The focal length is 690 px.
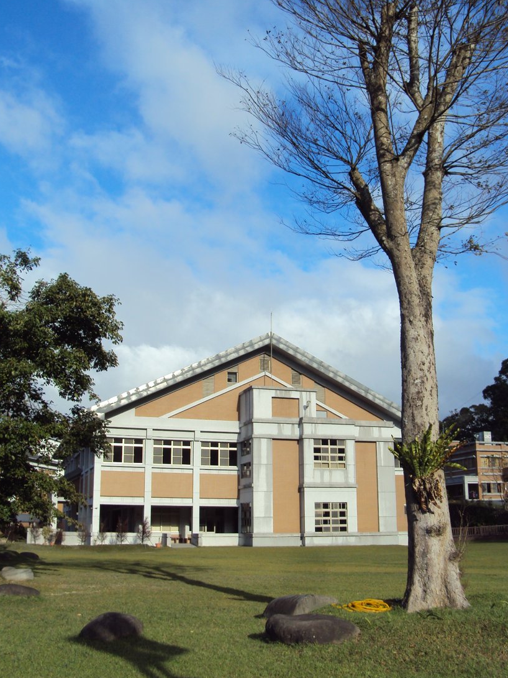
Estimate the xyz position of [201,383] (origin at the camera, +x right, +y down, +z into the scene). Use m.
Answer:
(-3.34, 2.85, 44.09)

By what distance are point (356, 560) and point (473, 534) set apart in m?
17.0

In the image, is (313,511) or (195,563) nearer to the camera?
(195,563)

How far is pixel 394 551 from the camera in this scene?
108ft

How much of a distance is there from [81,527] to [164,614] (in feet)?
64.2

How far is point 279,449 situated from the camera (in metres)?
41.5

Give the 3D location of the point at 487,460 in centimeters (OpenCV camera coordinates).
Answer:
(2023, 1056, 6034)

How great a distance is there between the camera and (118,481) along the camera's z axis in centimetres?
4096

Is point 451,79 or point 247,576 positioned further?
point 247,576

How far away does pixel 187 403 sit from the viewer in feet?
143

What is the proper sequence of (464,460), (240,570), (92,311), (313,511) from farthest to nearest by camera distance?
(464,460), (313,511), (240,570), (92,311)

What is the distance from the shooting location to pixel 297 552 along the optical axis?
32739mm

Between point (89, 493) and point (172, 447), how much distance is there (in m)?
5.65

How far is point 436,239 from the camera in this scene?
11.4 m

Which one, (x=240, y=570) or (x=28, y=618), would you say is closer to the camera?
(x=28, y=618)

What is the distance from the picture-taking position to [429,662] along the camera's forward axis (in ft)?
23.1

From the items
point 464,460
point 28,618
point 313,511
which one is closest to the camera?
point 28,618

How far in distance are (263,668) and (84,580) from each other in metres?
11.1

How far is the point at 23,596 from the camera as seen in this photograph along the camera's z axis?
12.7m

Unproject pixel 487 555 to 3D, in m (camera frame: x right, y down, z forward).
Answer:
(8.60, 7.97, 25.67)

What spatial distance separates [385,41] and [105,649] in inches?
394

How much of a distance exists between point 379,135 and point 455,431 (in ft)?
16.9

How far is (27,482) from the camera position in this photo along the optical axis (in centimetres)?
1623
